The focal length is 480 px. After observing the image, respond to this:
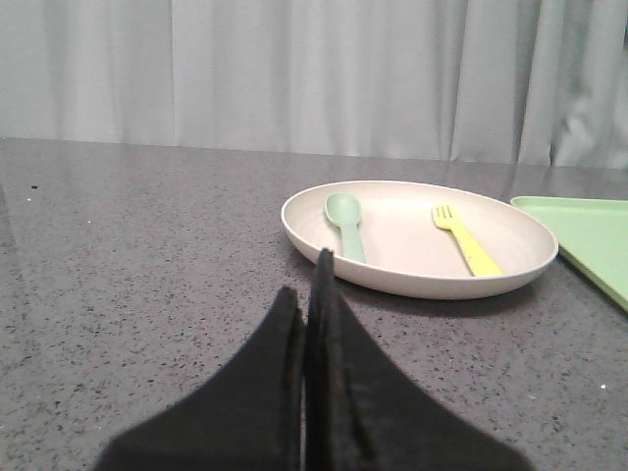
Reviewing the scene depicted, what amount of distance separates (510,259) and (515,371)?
14.7 centimetres

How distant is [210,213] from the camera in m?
0.488

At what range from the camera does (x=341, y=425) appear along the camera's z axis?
68 mm

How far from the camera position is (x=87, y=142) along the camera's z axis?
758 millimetres

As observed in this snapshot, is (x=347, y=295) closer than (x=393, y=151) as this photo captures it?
Yes

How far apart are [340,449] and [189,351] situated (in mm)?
226

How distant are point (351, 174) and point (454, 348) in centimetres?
40.1

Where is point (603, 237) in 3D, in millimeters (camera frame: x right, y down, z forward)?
(282, 24, 473)

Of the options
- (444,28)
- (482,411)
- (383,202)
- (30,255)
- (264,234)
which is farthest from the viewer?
(444,28)

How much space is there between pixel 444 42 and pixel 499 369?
575 mm

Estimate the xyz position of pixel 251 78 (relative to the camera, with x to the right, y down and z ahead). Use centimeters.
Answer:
(-9.6, -20.5, 72.9)

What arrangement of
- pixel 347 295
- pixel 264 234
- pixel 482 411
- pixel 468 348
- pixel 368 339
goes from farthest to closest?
pixel 264 234 → pixel 347 295 → pixel 468 348 → pixel 482 411 → pixel 368 339

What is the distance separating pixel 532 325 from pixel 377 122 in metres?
0.492

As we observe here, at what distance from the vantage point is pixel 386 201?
0.501 m

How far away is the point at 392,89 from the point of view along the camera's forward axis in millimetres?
741

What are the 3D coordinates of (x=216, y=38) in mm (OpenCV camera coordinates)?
(-144, -256, 708)

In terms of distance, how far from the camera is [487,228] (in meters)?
0.454

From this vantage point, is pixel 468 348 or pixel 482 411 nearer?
pixel 482 411

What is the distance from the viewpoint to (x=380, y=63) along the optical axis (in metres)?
0.727

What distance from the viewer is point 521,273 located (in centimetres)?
31.7

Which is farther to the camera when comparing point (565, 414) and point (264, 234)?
point (264, 234)

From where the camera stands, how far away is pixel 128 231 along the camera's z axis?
1.416 ft

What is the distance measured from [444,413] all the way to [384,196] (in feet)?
1.456
